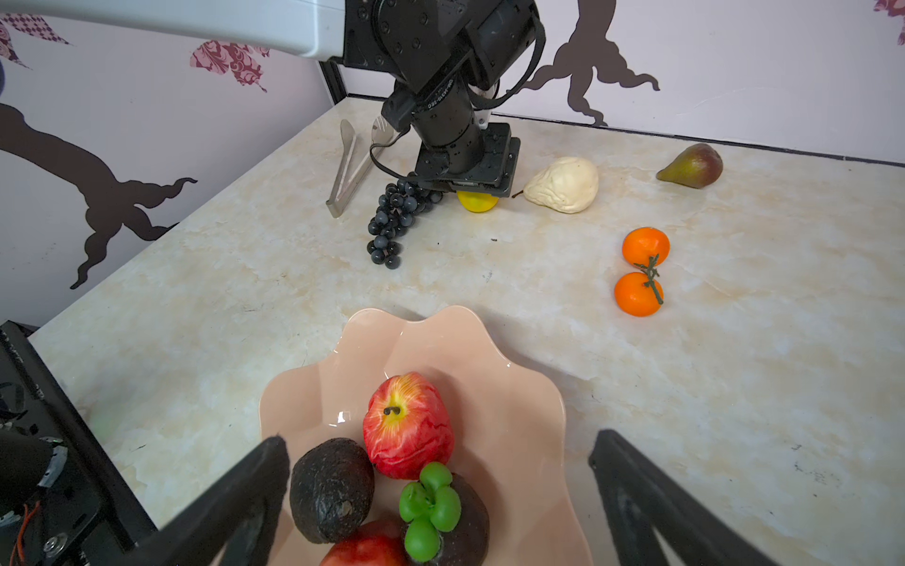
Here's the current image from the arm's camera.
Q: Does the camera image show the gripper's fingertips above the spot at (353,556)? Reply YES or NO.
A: YES
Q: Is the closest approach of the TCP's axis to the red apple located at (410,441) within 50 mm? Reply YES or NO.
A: NO
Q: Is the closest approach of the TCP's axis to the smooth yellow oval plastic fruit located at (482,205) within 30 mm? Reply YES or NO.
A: NO
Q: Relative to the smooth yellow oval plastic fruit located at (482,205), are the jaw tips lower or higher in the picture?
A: lower
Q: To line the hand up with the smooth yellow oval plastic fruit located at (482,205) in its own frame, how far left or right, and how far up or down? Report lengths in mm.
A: right 63 mm and down 35 mm
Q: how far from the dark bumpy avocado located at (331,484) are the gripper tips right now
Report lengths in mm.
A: ~145 mm
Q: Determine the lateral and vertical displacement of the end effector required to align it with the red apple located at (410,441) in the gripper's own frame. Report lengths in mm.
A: left 18 mm and down 112 mm
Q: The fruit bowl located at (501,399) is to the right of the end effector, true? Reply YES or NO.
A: YES
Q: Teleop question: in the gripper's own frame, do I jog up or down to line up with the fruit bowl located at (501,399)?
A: down
